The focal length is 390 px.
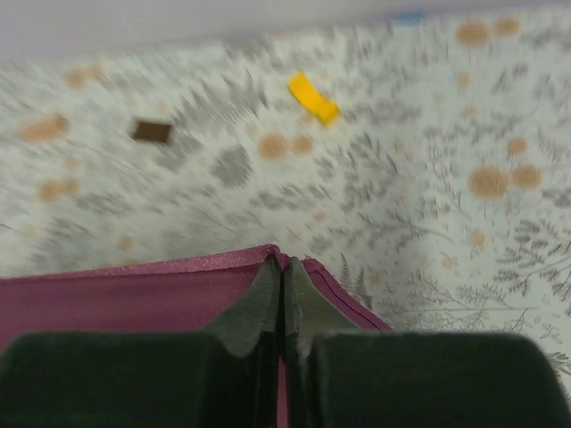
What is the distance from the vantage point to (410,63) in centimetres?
49.5

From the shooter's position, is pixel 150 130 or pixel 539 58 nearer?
pixel 539 58

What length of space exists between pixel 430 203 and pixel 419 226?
0.098 feet

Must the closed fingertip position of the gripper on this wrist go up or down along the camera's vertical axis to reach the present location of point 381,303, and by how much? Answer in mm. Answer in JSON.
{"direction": "down", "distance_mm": 78}

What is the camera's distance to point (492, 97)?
456mm

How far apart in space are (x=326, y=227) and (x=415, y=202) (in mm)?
106

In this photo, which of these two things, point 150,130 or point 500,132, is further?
point 150,130

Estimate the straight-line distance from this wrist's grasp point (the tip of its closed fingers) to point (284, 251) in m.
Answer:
0.32

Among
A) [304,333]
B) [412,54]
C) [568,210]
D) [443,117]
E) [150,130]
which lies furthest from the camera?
[150,130]

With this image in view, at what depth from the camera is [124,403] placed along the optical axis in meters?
0.03

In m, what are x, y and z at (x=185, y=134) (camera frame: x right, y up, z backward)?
(-0.143, 0.113, -0.550)

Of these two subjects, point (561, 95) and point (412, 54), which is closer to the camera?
point (561, 95)

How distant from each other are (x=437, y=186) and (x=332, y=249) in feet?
0.46

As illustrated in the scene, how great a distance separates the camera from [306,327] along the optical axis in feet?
0.26

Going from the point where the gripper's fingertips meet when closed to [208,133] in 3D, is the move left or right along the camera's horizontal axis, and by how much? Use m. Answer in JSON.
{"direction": "left", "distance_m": 0.107}

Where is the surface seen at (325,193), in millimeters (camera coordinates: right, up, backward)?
(48, 24, -472)

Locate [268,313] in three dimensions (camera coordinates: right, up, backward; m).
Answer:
(-0.004, -0.023, -0.090)

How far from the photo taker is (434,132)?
46.1cm

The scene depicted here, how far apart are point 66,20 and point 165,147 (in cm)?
25.2

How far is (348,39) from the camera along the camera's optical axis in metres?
0.53

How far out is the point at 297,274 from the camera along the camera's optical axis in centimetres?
12.1

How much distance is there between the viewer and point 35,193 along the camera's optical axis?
58.8 cm

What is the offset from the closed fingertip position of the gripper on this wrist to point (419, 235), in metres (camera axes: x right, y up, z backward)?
(0.151, -0.004, -0.281)

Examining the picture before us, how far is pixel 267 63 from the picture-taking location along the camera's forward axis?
551mm

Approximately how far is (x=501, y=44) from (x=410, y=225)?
0.26m

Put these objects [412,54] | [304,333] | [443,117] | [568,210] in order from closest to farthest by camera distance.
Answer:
1. [304,333]
2. [568,210]
3. [443,117]
4. [412,54]

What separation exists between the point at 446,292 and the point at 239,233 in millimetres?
248
